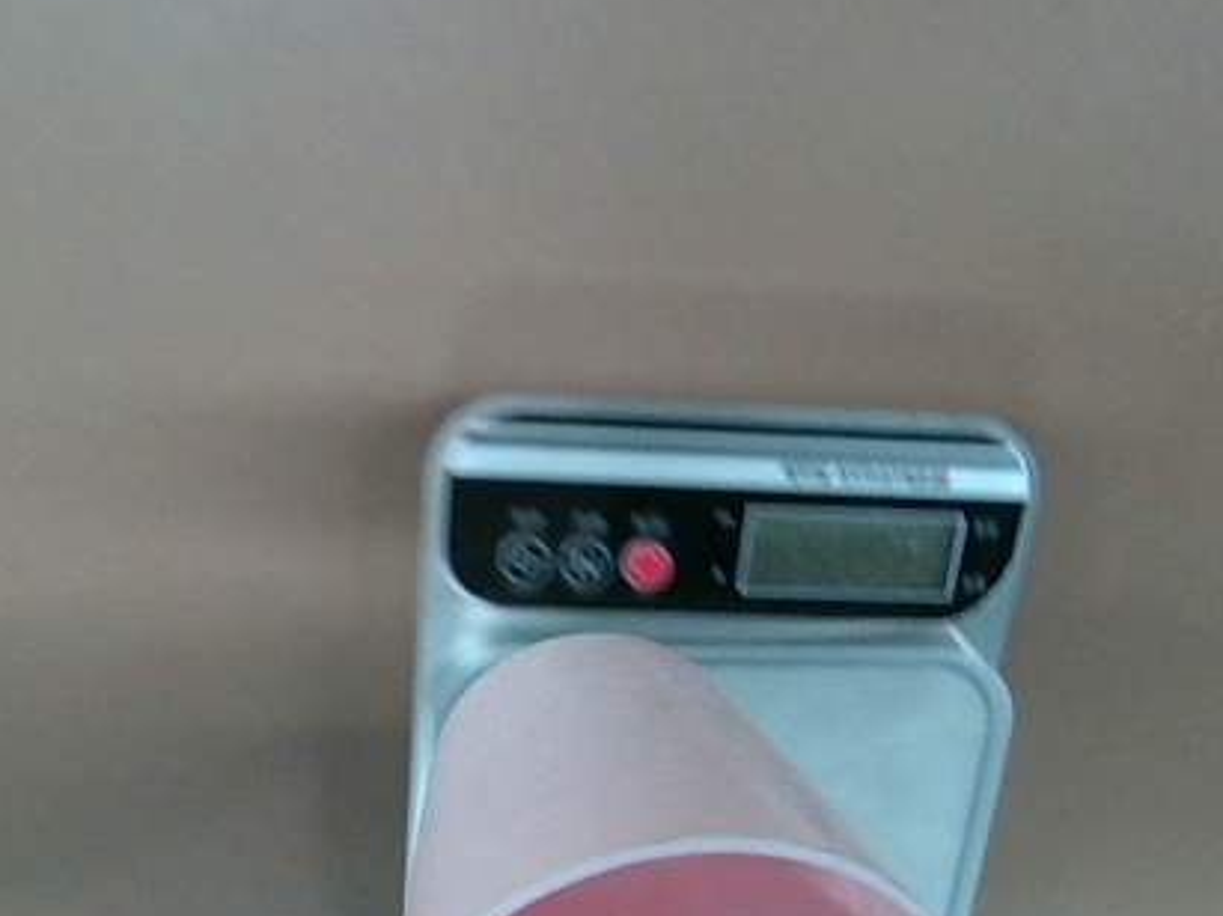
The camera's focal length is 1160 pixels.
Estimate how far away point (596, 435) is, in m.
0.26
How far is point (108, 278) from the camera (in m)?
0.26
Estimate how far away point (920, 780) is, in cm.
28.4
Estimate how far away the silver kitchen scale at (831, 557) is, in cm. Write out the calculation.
True size ~ 14.0 cm
Edge pixels: (421, 617), (1004, 682)
Size in pixels = sqrt((1004 - 421)**2 + (682 - 617)**2) = 587 px
Depth = focal length * true size / size in pixels = 1160 * 14.0 / 587 = 27.7 cm
